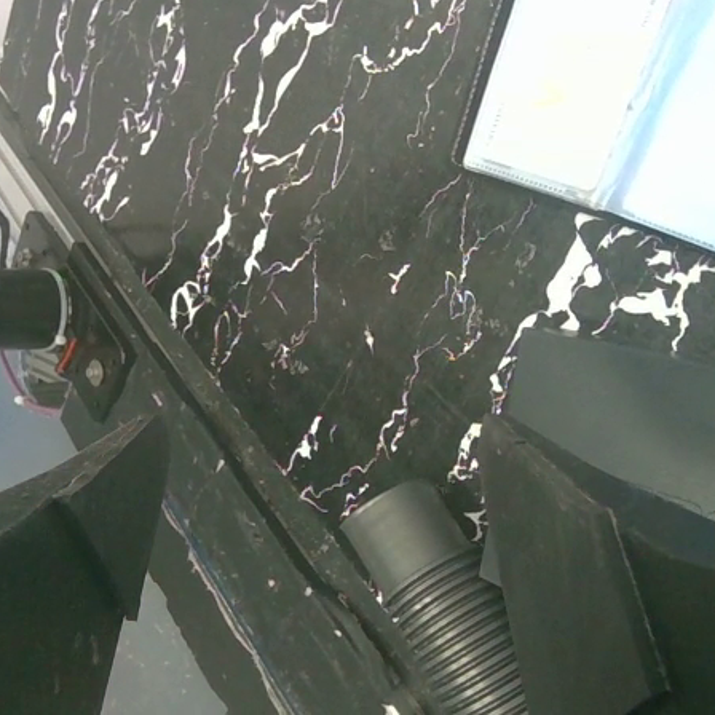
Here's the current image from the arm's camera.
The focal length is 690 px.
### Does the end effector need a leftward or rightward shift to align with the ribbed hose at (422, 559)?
Right.

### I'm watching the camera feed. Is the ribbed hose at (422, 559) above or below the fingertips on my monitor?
Below.

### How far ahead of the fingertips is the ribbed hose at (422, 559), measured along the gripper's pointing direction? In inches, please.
Approx. 1.1 inches.

